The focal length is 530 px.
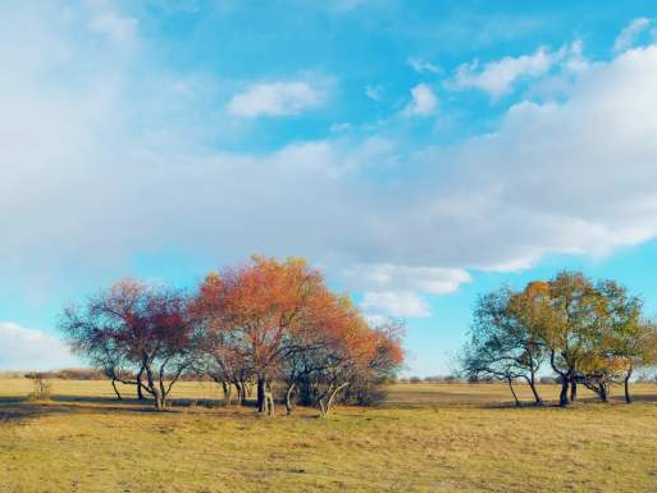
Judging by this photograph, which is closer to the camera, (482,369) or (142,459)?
(142,459)

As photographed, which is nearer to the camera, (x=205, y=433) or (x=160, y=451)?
(x=160, y=451)

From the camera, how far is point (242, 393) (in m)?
51.4

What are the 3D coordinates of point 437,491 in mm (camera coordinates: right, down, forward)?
(3328, 7479, 15957)

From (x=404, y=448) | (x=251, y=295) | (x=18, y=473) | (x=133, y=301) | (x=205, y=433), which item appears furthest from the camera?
(x=133, y=301)

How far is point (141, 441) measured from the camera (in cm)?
2663

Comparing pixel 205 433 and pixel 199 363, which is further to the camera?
pixel 199 363

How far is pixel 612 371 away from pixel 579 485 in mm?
42463

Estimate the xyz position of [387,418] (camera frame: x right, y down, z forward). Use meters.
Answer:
(4.40, 12.79, 39.07)

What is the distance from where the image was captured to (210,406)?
168ft

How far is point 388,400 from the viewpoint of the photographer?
67929 mm

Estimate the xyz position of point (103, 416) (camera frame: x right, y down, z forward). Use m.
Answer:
(-15.81, 12.00, 37.93)

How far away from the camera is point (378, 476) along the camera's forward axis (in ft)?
59.8

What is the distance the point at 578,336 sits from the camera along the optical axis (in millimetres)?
53174

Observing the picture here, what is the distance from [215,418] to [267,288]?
10113 mm

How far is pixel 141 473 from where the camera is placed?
60.2 ft

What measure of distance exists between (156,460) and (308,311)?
862 inches

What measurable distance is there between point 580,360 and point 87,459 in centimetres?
4747

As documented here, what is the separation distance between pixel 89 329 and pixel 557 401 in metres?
52.7

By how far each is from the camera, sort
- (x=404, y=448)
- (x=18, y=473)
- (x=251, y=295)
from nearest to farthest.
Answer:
(x=18, y=473)
(x=404, y=448)
(x=251, y=295)

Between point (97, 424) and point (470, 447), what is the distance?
22817mm

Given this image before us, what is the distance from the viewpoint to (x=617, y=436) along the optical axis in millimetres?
29203

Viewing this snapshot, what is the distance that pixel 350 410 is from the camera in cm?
4967
